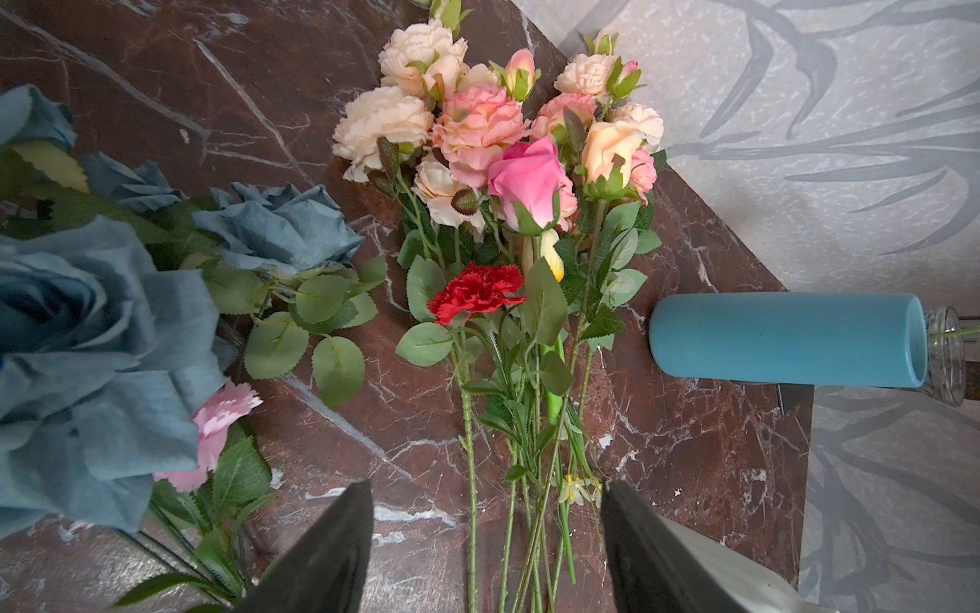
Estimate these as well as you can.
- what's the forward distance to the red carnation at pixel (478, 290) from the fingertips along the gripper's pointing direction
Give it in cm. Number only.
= 14.9
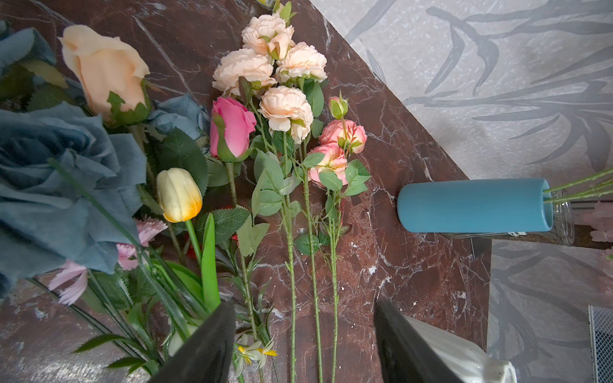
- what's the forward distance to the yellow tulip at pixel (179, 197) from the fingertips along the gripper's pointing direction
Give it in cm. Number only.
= 9.5
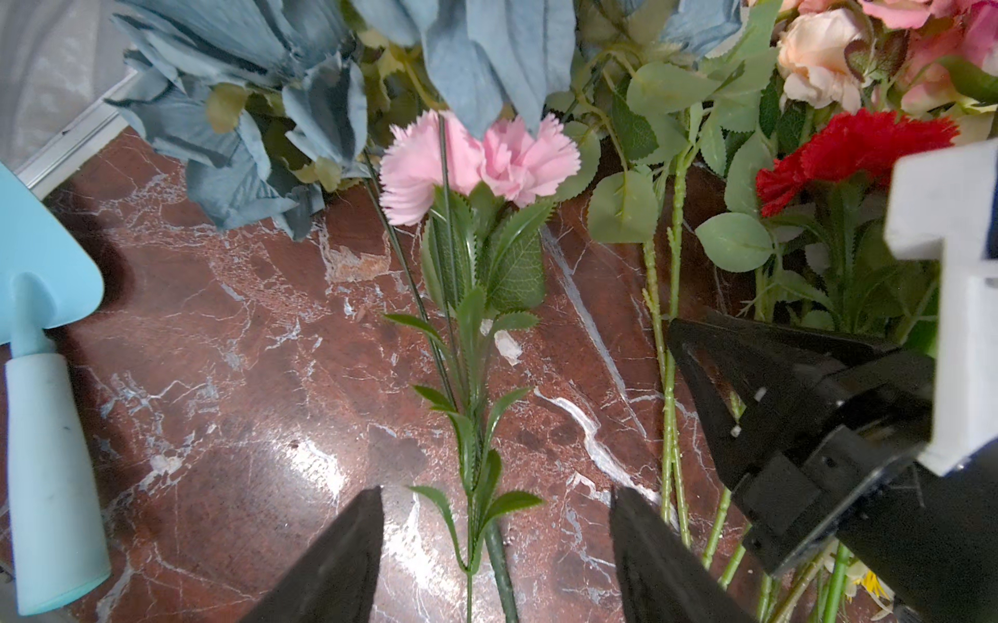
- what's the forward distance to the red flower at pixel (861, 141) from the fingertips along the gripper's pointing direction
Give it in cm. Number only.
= 11.3
